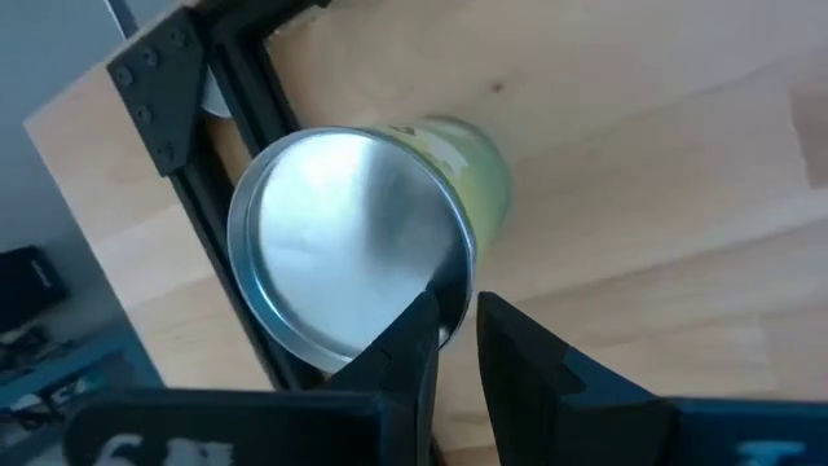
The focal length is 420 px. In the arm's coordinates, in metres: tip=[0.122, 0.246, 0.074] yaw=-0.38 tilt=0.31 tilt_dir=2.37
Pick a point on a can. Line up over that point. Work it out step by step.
Can: at (369, 206)
Where the gripper would land: (456, 309)
Error right in the picture ~ -0.024 m
Error up in the picture ~ 0.026 m
Picture right, in the arm's axes = (cos(yaw), sin(yaw)) = (cos(-0.38), sin(-0.38)) = (0.929, -0.371)
Picture up, in the arm's axes = (-sin(yaw), cos(yaw)) = (0.371, 0.929)
Move = error right * picture right + error up * picture up = -0.024 * (0.929, -0.371) + 0.026 * (0.371, 0.929) = (-0.013, 0.033) m
Target = tip + move = (0.122, 0.246) + (-0.013, 0.033) = (0.109, 0.279) m
Distance to move = sqrt((-0.013)**2 + 0.033**2) = 0.035 m
Lined up before the move (within 0.02 m)? 0.035 >= 0.02, so no
